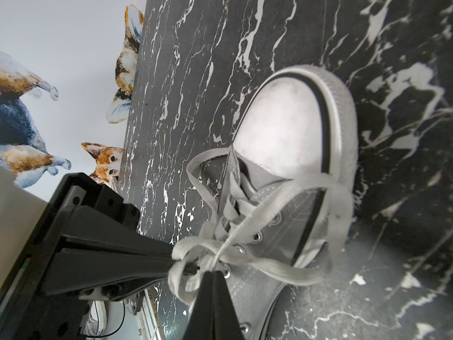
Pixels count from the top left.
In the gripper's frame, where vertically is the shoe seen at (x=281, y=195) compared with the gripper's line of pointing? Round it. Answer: Up by 0.04m.
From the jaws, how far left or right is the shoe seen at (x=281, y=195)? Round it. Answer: Right by 0.03m.
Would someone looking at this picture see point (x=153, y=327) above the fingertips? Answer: No.
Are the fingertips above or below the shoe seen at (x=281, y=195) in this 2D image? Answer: Below.
